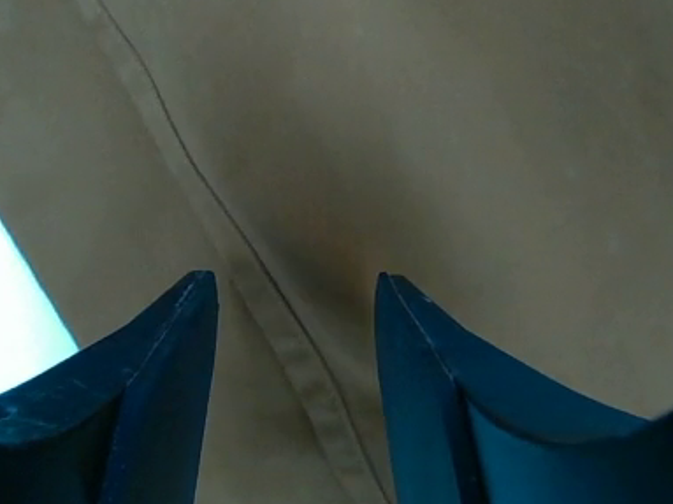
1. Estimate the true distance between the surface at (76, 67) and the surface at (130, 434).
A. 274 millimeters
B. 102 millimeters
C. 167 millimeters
B.
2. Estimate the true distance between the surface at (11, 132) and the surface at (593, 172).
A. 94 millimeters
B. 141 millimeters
B.
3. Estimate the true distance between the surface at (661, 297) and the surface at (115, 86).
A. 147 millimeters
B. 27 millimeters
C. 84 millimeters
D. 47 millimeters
A.
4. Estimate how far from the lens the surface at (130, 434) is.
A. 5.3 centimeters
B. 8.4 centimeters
B.
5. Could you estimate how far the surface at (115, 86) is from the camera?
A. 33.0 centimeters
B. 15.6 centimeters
B.
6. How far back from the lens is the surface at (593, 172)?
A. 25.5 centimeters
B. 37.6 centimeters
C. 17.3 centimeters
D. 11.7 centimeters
C.
